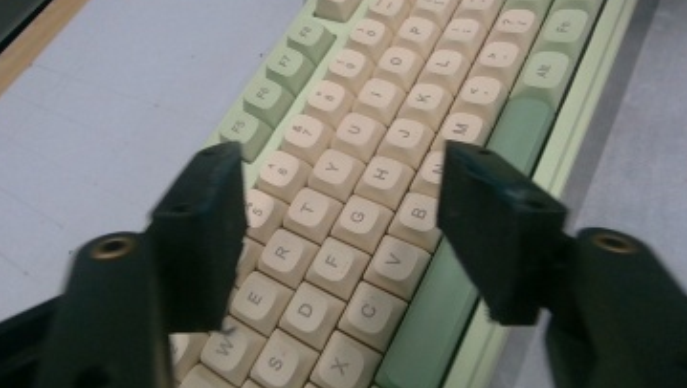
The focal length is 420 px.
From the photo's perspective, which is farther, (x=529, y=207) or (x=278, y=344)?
(x=278, y=344)

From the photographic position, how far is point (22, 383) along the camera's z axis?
6.0 cm

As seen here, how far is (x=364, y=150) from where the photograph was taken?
16.4 cm

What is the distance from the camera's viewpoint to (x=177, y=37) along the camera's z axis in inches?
11.16

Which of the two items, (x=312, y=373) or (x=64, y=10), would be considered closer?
(x=312, y=373)

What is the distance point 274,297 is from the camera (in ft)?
0.468

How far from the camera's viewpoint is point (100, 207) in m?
0.225

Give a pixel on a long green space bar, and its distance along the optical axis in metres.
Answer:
[450, 295], 0.132 metres

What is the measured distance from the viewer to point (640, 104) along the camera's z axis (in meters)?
0.179

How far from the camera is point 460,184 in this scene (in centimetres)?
9.9

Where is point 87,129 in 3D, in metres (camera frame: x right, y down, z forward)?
(-0.168, -0.043, 0.261)

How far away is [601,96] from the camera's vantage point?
0.604 feet

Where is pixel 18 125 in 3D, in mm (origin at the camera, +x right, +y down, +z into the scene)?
(-232, -49, 281)

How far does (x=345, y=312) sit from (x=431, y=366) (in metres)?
0.031

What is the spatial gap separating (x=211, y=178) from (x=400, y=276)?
0.075 m

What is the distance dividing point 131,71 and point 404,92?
204 millimetres

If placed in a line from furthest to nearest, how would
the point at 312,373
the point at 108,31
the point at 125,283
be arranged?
the point at 108,31, the point at 312,373, the point at 125,283

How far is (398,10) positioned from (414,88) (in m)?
0.045
